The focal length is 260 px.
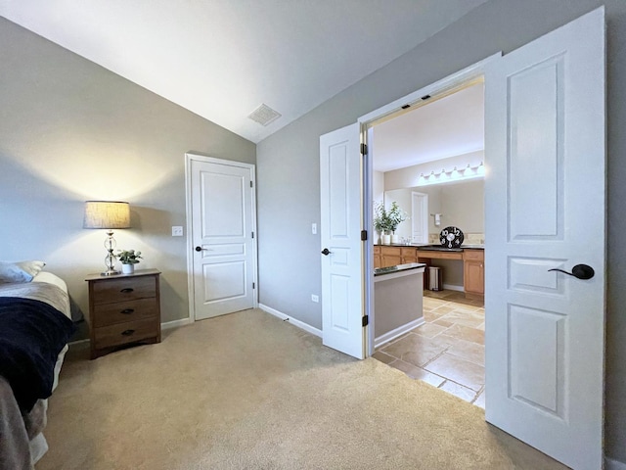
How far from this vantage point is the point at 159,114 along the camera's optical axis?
3.08 metres

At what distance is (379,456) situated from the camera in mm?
1287

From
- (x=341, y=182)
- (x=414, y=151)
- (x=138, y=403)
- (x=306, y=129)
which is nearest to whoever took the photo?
(x=138, y=403)

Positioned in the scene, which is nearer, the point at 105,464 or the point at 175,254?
the point at 105,464

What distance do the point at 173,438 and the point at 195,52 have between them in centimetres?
284

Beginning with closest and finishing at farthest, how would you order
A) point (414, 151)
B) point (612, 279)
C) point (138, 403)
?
1. point (612, 279)
2. point (138, 403)
3. point (414, 151)

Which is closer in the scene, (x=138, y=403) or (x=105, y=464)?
(x=105, y=464)

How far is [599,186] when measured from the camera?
3.65 ft

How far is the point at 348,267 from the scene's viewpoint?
2.34 meters

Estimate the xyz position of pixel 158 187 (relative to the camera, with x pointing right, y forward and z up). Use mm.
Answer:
(-1797, 3074, 553)

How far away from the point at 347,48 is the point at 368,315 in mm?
2148

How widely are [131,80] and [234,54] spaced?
152 centimetres

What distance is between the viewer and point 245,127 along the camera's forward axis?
339 cm

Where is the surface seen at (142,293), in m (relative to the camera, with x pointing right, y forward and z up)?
(-1.68, 2.60, -0.57)

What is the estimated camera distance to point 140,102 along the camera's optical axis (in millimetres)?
2969

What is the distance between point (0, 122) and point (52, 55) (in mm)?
806

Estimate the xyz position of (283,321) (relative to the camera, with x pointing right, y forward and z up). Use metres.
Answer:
(-0.37, 3.24, -1.06)

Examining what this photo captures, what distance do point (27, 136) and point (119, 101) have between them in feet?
2.86

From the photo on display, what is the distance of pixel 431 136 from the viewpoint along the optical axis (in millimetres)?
3553

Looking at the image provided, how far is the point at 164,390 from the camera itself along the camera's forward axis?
73.9 inches

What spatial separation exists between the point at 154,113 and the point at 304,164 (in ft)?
6.11

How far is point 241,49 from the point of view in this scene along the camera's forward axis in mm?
2150

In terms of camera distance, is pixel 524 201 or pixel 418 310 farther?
pixel 418 310
